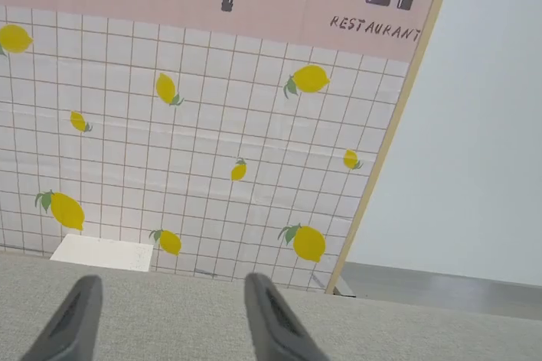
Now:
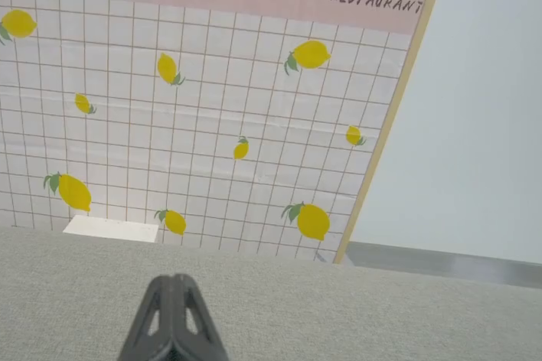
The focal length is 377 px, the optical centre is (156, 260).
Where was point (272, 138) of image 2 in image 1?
[270, 160]
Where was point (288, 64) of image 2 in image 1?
[288, 88]
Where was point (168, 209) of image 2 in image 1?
[163, 229]
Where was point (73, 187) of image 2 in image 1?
[66, 206]
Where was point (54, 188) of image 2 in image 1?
[46, 206]
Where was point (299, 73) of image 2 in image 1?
[298, 97]
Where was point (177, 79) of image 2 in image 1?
[175, 100]
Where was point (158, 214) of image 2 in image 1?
[153, 234]
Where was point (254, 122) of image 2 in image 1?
[252, 144]
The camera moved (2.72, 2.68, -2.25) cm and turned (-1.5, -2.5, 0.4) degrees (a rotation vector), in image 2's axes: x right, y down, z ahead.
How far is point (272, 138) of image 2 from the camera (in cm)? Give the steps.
Match in image 1: (270, 160)
Lens distortion: small
Without the rotation = (270, 160) rotated by (1.5, 2.5, -0.4) degrees = (288, 147)
Shift in x = 288 - 272 = 16 px
Pixels from centre = 288 - 156 = 132 px
Depth = (focal length * move right - pixels from centre * move ahead) / shift = (377 * 2.72 - 132 * (-2.25)) / 16 = (1025.44 - (-297)) / 16 = 1322.44 / 16 = 82.7 cm
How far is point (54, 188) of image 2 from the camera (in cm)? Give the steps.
Match in image 1: (46, 206)
Lens distortion: small
Without the rotation = (46, 206) rotated by (1.5, 2.5, -0.4) degrees = (63, 197)
Shift in x = 63 - 54 = 9 px, too small to triangulate
Depth by eye: about 93.9 cm
